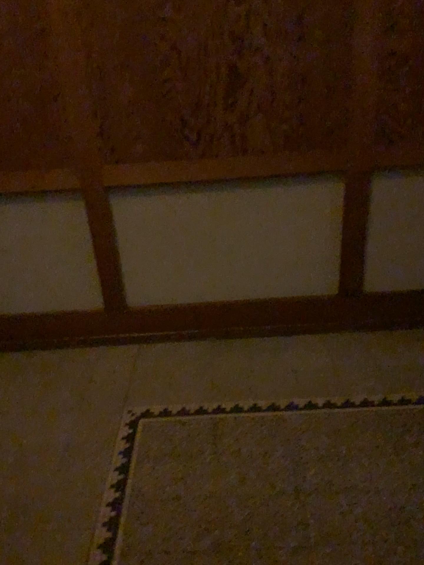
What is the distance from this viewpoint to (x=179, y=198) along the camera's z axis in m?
2.30

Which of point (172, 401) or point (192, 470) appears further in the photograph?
point (172, 401)

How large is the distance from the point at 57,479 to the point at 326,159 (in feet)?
5.86

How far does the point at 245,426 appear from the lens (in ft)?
6.51

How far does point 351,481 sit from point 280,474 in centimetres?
25

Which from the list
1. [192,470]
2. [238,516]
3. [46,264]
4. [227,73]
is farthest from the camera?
[46,264]

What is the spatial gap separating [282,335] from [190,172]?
1.01 metres

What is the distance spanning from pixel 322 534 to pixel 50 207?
1.82m

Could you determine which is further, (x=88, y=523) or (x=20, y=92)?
(x=20, y=92)

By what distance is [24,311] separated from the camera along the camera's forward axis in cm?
257

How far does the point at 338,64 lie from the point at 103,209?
1253 mm

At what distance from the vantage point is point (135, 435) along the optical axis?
6.48 ft

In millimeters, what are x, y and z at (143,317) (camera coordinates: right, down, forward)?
(-367, 226, 2559)

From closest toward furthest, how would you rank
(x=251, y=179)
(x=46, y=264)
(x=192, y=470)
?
(x=192, y=470) → (x=251, y=179) → (x=46, y=264)

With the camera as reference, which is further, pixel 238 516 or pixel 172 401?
pixel 172 401

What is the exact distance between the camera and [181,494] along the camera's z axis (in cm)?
169

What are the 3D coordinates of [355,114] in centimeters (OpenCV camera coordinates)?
(65, -73, 212)

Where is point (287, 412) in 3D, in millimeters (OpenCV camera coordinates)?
(330, 593, 2043)

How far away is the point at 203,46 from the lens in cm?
199

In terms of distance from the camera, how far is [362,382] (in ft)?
7.21

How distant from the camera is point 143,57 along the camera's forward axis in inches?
79.1

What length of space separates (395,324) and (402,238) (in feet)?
1.59

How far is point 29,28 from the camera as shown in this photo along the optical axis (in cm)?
197
